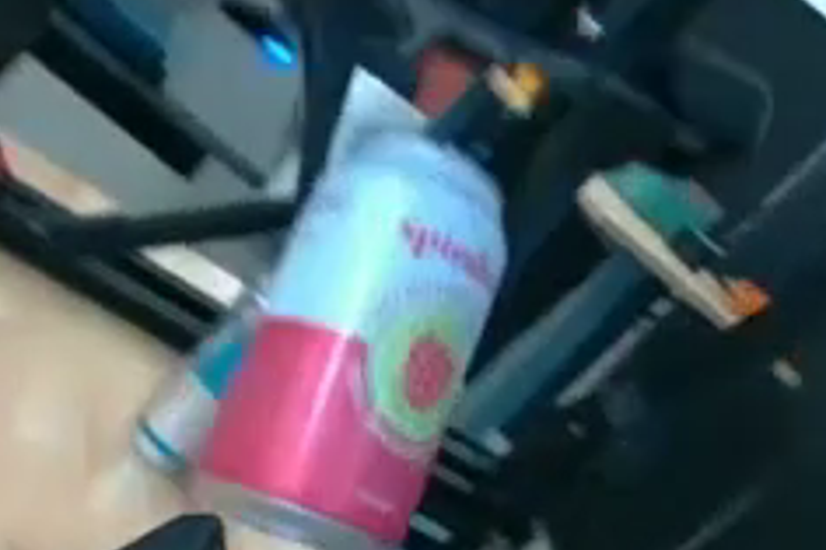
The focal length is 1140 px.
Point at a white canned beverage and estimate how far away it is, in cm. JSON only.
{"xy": [169, 408], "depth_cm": 70.1}
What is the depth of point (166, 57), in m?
1.067
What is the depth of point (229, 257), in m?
0.996
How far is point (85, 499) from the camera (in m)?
0.637
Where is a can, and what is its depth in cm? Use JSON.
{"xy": [341, 397], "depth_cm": 31.7}
